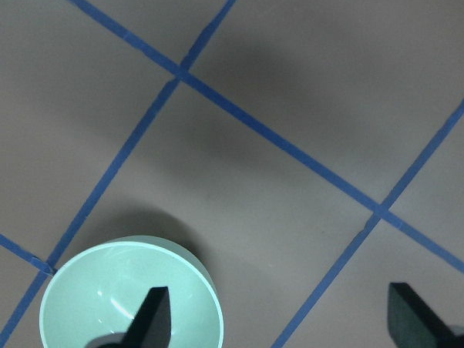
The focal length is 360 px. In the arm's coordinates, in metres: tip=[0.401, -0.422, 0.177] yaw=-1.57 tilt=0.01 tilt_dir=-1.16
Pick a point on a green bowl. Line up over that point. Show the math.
Green bowl: pixel (93, 298)
Spot straight below the gripper: (261, 203)
Gap right in the image ≈ -0.157 m
Gap up in the image ≈ -0.083 m
Image right, in the arm's axes = (cos(yaw), sin(yaw)) = (cos(-1.57), sin(-1.57)) = (0.001, -1.000)
Image up, in the arm's axes = (-sin(yaw), cos(yaw)) = (1.000, 0.001)
Move = gap right × image right + gap up × image up = -0.157 × (0.001, -1.000) + (-0.083) × (1.000, 0.001) = (-0.083, 0.157) m
Target = tip + move = (0.401, -0.422) + (-0.083, 0.157) = (0.318, -0.265) m
Distance to move = √((-0.083)² + 0.157²) = 0.178 m
Lined up to begin with (within 0.02 m)? 0.178 ≥ 0.02, so no
